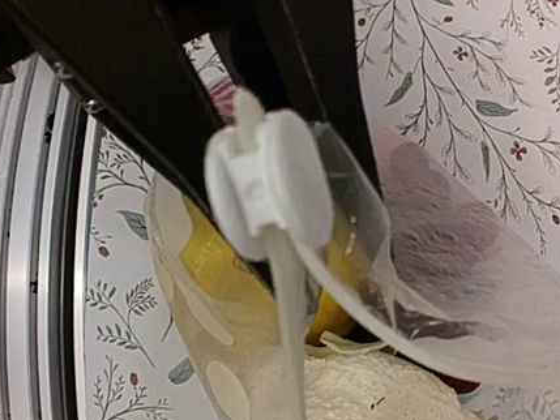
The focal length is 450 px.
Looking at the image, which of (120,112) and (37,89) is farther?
(37,89)

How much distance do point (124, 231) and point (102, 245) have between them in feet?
0.06

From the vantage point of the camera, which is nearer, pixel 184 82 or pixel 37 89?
pixel 184 82

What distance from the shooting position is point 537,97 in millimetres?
298

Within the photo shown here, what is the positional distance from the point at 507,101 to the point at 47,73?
36.4 cm

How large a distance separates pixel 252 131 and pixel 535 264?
0.932 ft

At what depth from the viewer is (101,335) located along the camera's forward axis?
27.6cm

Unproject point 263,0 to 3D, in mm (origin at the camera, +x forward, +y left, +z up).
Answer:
(67, 3, 34)

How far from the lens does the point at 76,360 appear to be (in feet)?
0.90

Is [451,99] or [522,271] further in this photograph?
[451,99]

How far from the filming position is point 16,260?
28.9cm

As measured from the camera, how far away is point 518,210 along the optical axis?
28.1cm

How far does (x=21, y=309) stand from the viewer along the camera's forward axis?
28.2 cm

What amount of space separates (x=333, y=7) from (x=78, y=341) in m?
0.28

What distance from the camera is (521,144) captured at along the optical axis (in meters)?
0.29

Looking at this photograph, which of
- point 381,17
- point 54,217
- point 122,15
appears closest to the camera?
point 122,15

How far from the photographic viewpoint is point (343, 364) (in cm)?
12.8

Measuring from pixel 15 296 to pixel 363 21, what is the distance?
0.33m

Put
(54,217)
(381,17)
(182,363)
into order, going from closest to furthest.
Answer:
(182,363)
(54,217)
(381,17)

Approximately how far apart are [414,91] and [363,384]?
236 mm

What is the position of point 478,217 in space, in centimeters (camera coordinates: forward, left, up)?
(27.9, -13.3, -0.5)

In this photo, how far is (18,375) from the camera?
0.27 meters

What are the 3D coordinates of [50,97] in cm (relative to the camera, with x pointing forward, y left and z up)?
(31.5, 18.4, 8.9)
